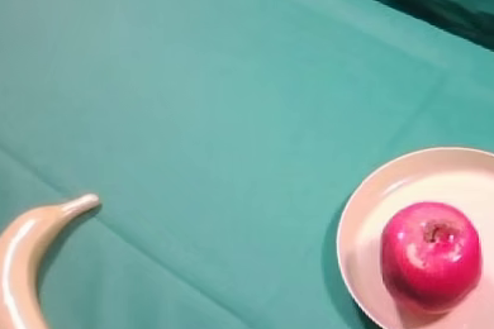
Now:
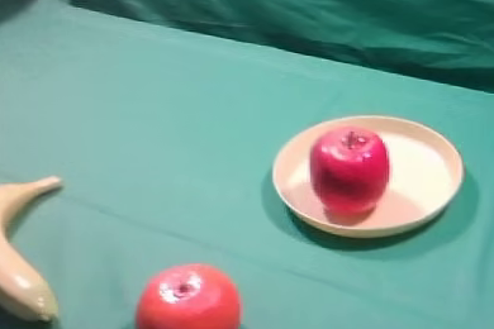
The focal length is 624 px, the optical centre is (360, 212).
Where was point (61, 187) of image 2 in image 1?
[99, 206]
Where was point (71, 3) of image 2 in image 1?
out of view
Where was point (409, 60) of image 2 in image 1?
out of view
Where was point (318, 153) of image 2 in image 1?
[391, 247]
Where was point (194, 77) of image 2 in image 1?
[262, 39]
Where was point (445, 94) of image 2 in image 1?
out of view
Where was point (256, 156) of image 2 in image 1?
[323, 185]
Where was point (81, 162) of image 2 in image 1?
[124, 168]
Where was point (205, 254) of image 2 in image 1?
out of view
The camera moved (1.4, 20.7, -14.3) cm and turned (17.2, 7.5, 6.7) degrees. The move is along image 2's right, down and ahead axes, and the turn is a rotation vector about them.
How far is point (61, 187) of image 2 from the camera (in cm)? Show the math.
Same point in image 1: (99, 206)
Lens distortion: small
With the camera's turn undone = (99, 206) rotated by (-17.2, -7.5, -6.7) degrees = (-8, 445)
Parallax in y = 445 - 187 = 258 px
Pixels from centre = 445 - 212 = 233 px
Depth = (focal length * move down - pixels from centre * move ahead) / parallax = (624 * 20.7 - 233 * (-14.3)) / 258 = (12916.8 - (-3331.9)) / 258 = 16248.7 / 258 = 63.0 cm
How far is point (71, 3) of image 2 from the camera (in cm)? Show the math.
Same point in image 1: out of view, so can't triangulate
Estimated depth ≈ 100.8 cm
